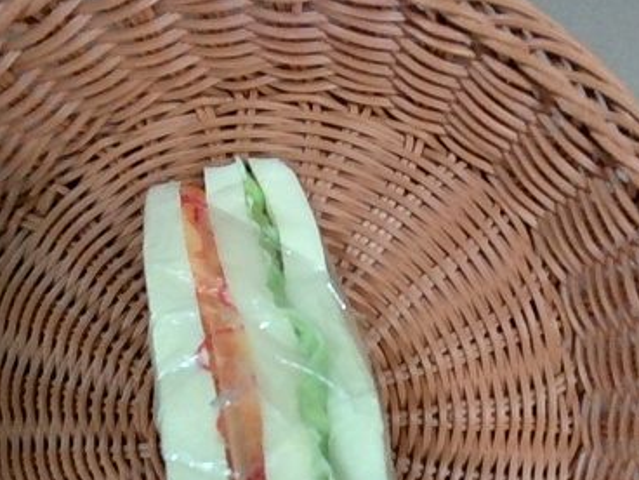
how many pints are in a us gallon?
there are 8 pints in a us gallon.

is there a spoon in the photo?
no, there's no spoon in view.

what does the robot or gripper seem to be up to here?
it's hard to be sure, but it may be picking up the wrapped sandwich or placing it in the basket.

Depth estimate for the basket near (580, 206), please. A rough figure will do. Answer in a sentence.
The basket near (580, 206) is at a depth of 20 cm.

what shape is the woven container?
it looks round, with a curved rim.

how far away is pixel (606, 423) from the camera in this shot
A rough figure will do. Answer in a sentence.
Along the camera's viewing axis, pixel (606, 423) is 21 cm out.

